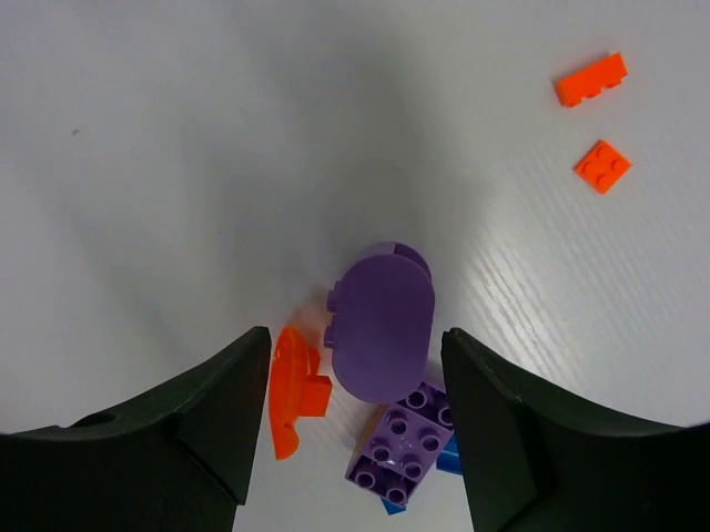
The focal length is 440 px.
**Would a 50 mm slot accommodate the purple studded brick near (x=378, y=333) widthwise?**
Yes.

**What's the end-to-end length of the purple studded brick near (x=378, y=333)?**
Looks like 67 mm.

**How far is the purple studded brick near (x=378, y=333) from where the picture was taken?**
The purple studded brick near (x=378, y=333) sits about 172 mm away.

